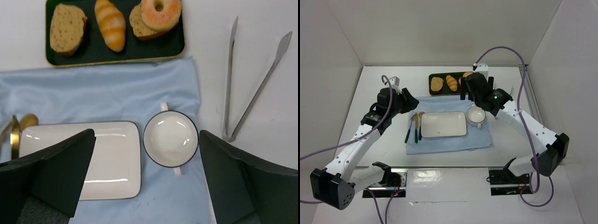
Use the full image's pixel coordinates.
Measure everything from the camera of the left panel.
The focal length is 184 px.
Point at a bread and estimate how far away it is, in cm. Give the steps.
Location: (110, 24)
Edges: (99, 29), (124, 20)
Apparent size = sqrt((124 - 99)**2 + (29 - 20)**2) = 27 px
Physical size ~ 6.0 cm
Distance from the camera = focal length * physical size / apparent size = 184 * 6.0 / 27 = 40.9 cm
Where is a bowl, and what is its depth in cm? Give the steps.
Location: (170, 138)
Edges: (150, 118), (190, 158)
Apparent size = sqrt((190 - 150)**2 + (158 - 118)**2) = 57 px
Physical size ~ 10.6 cm
Distance from the camera = focal length * physical size / apparent size = 184 * 10.6 / 57 = 34.2 cm
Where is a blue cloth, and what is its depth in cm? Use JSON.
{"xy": [116, 89], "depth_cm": 40.1}
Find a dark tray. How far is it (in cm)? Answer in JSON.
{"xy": [116, 55], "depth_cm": 41.4}
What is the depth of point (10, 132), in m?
0.399
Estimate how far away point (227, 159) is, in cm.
9.2
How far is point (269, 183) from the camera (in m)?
0.059
